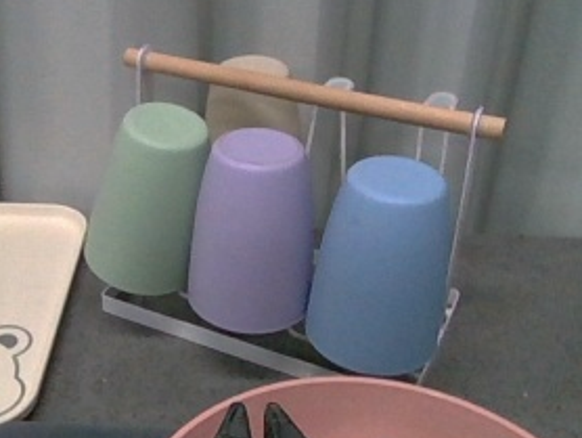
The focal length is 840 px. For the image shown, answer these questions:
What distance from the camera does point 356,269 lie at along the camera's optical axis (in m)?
0.457

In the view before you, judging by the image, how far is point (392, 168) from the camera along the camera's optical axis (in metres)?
0.464

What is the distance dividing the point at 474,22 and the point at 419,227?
0.270 meters

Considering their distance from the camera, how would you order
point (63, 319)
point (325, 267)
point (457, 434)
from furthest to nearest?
1. point (63, 319)
2. point (325, 267)
3. point (457, 434)

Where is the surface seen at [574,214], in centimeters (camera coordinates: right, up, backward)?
(24.1, 0.3, -76.2)

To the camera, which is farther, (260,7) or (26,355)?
(260,7)

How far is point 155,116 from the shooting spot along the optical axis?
509 millimetres

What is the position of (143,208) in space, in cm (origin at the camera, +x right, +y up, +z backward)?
(-9.0, 0.6, -50.0)

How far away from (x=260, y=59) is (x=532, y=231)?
0.303 m

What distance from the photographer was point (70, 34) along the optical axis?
24.89 inches

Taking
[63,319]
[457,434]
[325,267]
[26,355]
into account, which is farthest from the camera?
[63,319]

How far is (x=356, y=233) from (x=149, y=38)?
27.5 centimetres

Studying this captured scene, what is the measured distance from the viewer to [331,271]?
1.543 ft

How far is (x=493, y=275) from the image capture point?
69.2 cm

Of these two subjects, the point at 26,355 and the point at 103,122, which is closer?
the point at 26,355

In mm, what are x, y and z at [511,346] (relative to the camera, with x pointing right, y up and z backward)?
(152, -90, -609)

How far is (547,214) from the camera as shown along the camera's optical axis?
77.1 cm

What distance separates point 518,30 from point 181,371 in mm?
392

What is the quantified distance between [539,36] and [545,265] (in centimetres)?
18.5

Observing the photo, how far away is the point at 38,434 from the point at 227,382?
13.6 centimetres

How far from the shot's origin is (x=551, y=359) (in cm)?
59.8

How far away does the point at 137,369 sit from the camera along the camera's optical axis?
548 mm

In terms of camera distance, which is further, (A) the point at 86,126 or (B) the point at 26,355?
(A) the point at 86,126
